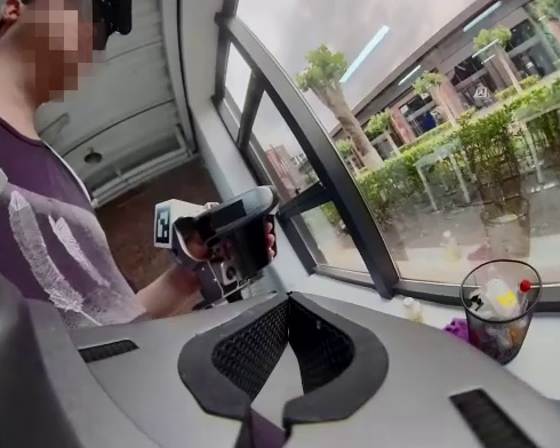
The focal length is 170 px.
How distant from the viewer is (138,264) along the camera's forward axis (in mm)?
1980

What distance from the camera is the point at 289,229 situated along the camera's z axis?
5.016 ft

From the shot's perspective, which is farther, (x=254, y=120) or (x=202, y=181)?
(x=202, y=181)

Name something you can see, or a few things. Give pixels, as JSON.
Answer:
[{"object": "cloth", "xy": [454, 328]}, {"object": "bin", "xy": [501, 308]}]

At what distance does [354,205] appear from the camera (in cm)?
72.7

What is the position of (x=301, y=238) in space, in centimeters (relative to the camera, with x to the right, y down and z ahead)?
(18.9, 12.9, 153.7)

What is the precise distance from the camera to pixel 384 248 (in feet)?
2.47

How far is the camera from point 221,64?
3.721ft

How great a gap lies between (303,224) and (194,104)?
164.7 cm

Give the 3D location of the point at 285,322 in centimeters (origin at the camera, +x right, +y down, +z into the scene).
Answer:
(0.3, 6.1, 9.9)

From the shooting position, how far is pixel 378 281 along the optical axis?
753mm

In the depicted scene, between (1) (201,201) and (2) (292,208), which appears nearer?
(2) (292,208)

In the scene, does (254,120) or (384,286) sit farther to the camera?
(254,120)

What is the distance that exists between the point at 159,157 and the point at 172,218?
257.8 cm

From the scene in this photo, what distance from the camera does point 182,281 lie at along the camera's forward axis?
0.23 metres

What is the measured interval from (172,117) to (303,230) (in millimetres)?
2111

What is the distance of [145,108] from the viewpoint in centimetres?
139.5

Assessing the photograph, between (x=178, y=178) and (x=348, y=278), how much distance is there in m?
2.51
